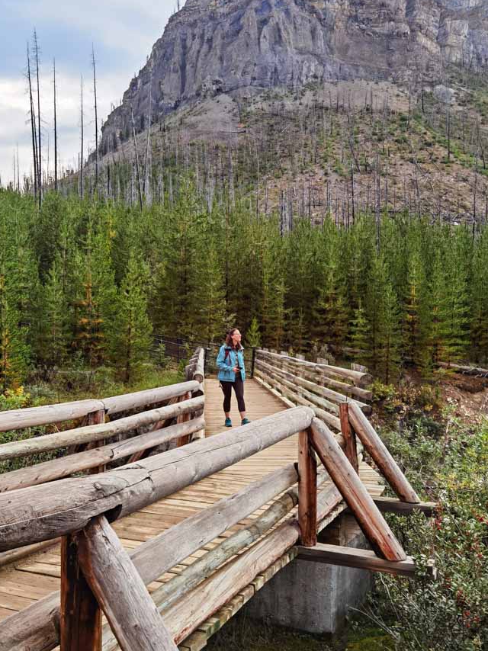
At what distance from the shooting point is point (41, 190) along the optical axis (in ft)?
172

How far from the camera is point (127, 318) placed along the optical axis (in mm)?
22349

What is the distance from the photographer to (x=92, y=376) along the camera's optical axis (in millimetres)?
22993

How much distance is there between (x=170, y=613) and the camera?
293cm

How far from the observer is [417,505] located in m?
6.46

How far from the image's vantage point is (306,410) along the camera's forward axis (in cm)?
446

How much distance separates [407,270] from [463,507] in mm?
29694

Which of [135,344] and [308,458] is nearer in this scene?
[308,458]

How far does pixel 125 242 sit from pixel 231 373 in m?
28.3

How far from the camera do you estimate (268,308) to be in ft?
115

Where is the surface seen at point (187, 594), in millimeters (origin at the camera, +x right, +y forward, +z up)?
(-334, 3186, -1599)

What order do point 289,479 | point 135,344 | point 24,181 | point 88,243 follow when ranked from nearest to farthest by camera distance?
point 289,479, point 135,344, point 88,243, point 24,181

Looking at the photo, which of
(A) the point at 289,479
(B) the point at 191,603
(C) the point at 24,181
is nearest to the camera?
(B) the point at 191,603

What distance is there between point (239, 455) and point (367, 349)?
99.7 feet

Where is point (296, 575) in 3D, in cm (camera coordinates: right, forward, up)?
(56, 578, -267)

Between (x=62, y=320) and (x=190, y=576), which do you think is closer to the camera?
(x=190, y=576)

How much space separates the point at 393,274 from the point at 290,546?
3363 centimetres

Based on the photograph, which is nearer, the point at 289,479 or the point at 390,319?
the point at 289,479

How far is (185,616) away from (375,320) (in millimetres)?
29789

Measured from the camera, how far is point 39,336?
24265 mm

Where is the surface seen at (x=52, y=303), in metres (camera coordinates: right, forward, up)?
(-8.42, 23.80, 0.99)

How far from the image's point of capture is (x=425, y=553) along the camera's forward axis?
19.5 ft

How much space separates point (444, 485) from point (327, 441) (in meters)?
3.70
